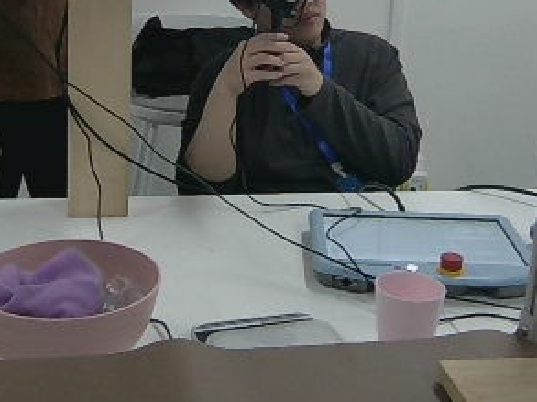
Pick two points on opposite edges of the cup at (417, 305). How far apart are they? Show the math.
Physical size ≈ 6.9 cm
Edges: (376, 305), (442, 305)
Apparent size = 442 − 376 = 66 px
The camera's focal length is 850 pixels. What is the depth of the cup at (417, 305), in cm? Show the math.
Distance = focal length × physical size ÷ apparent size = 850 × 6.9 ÷ 66 = 88.9 cm
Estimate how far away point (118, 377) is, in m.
0.685
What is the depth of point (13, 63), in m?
1.626
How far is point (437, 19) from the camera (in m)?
2.715
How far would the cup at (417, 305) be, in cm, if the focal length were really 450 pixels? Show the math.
Distance = focal length × physical size ÷ apparent size = 450 × 6.9 ÷ 66 = 47.0 cm
